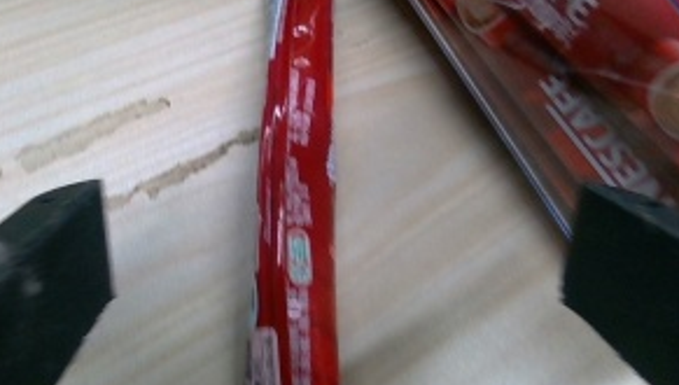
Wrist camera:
Operator: Give the depth of the spot at pixel 467,17 relative to the camera.
Robot: 133 millimetres.
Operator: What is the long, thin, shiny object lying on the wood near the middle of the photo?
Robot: It is a narrow stick-shaped packet with printing on it.
Operator: please estimate depth for the spot at pixel 439,136
Robot: 157 millimetres or so.
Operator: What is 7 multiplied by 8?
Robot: Seven multiplied by eight is 56.
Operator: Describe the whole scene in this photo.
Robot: A long red packet lies on a pale wooden surface that has a couple of brownish marks on it. At the upper right is a clear container or package with red Nescafé packaging. Dark gripper fingers show at the left and right edges.
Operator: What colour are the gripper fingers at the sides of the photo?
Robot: Black or very dark
